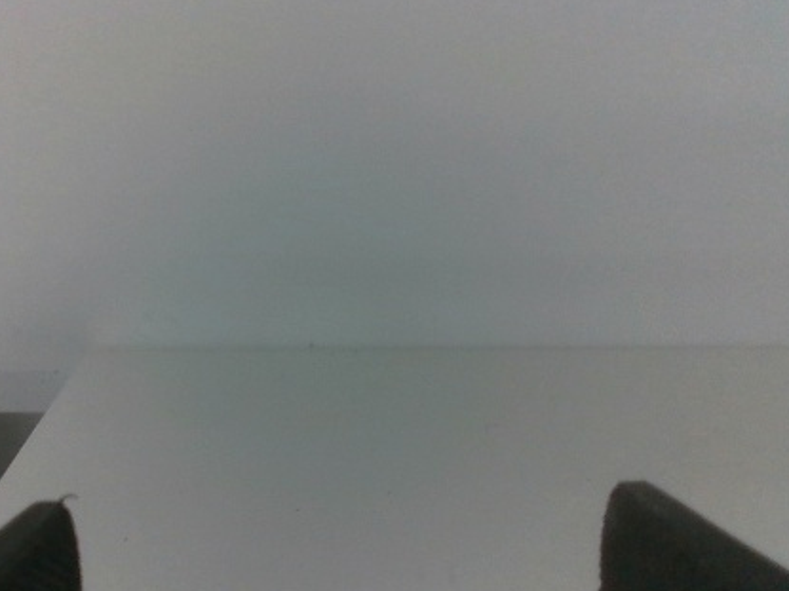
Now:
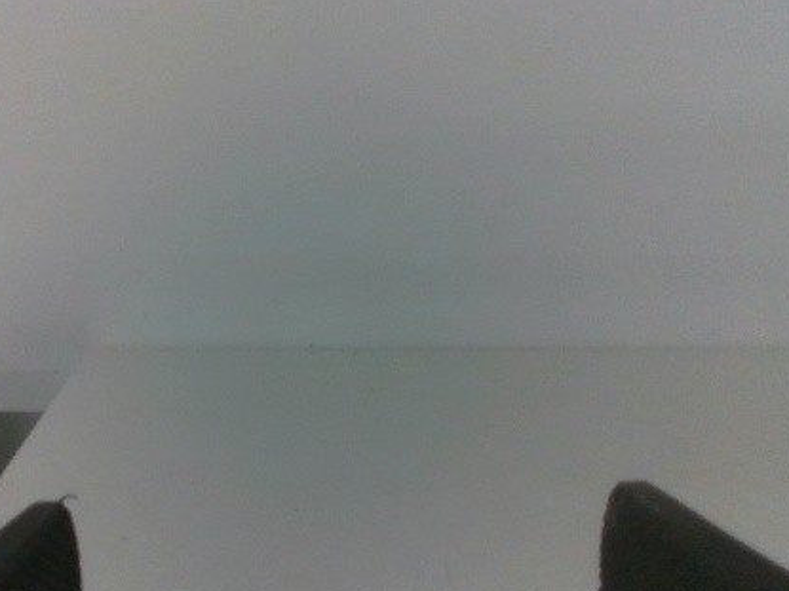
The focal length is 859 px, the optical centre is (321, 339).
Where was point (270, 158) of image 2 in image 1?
[270, 158]
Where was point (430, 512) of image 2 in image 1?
[432, 511]
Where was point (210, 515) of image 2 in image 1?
[211, 516]
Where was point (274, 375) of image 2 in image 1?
[275, 375]
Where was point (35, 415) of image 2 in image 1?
[35, 415]
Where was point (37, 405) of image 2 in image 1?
[37, 406]
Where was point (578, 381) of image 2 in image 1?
[579, 379]
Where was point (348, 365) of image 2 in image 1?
[349, 365]
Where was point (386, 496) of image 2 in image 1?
[388, 496]
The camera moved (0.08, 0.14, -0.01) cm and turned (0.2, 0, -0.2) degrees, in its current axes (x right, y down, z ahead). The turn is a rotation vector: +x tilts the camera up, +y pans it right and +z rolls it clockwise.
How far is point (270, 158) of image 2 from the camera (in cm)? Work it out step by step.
Same point in image 1: (270, 158)
Lens distortion: small
Corrected for the turn = (270, 158) rotated by (-0.2, 0, 0.2) degrees = (271, 161)
Disparity in y = 161 - 158 = 3 px, too small to triangulate
Depth ≈ 60.2 cm
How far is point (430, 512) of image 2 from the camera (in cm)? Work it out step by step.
Same point in image 1: (432, 511)
Lens distortion: small
Corrected for the turn = (432, 511) rotated by (-0.2, 0, 0.2) degrees = (431, 515)
Disparity in y = 515 - 512 = 3 px, too small to triangulate
Depth ≈ 46.6 cm
